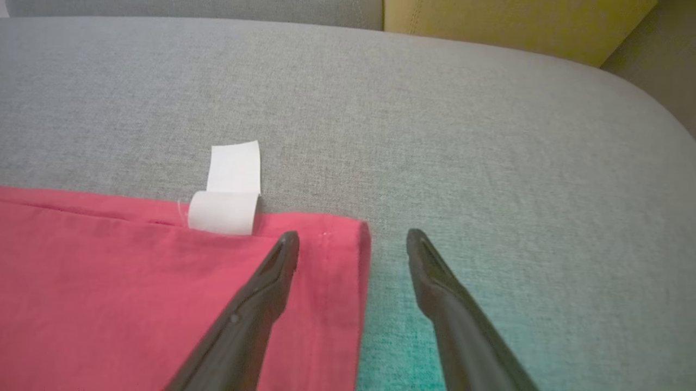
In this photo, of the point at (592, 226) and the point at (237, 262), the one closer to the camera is the point at (237, 262).
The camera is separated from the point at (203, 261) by 11 centimeters.
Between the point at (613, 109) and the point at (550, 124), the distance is 9 centimeters.
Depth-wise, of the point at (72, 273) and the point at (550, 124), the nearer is the point at (72, 273).
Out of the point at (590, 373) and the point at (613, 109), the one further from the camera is the point at (613, 109).
